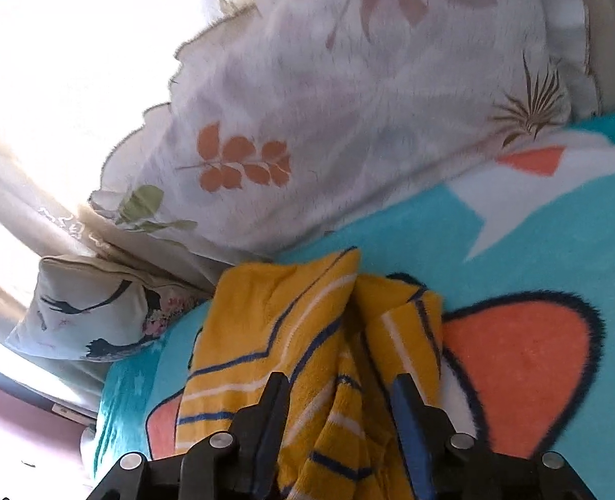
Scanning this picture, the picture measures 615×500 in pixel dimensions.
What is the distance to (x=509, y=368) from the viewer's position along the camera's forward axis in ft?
0.471

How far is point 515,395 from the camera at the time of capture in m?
0.132

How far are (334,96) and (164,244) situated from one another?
1.051ft

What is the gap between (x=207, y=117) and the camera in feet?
0.690

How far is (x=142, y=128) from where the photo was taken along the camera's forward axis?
0.252m

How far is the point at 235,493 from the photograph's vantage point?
0.056 m

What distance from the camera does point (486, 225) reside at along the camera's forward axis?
0.662 ft

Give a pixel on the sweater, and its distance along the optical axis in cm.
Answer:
[325, 396], 14.4 cm

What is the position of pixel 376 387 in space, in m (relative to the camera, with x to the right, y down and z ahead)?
(0.040, 0.081, 0.170)

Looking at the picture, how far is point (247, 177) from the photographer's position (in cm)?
24.8

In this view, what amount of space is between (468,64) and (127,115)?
29.2 cm

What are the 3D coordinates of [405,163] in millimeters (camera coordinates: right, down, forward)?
(76, -71, 236)

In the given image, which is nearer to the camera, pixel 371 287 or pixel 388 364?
pixel 388 364

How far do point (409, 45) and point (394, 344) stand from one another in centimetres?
18.8

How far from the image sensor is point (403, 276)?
0.761ft

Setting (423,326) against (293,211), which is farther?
(293,211)

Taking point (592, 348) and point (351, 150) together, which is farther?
point (351, 150)

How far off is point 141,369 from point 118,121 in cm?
43.9
